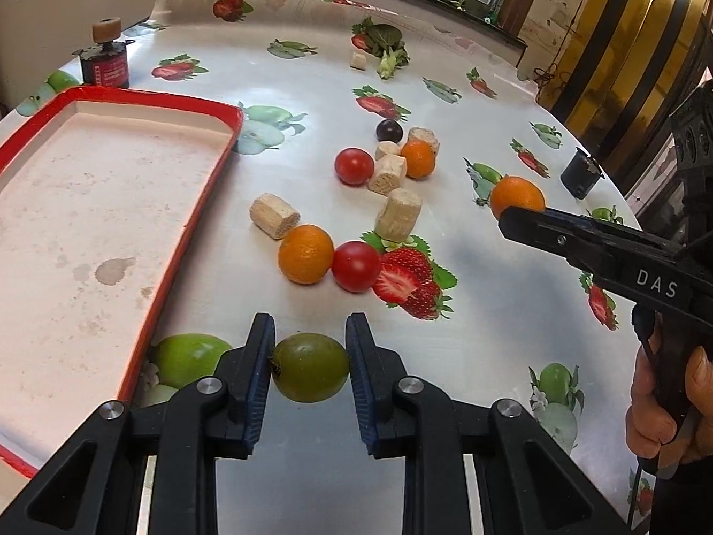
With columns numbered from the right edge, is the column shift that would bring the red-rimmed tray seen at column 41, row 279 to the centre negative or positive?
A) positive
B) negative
B
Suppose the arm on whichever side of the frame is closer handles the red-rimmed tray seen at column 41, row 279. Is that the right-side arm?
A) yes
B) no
B
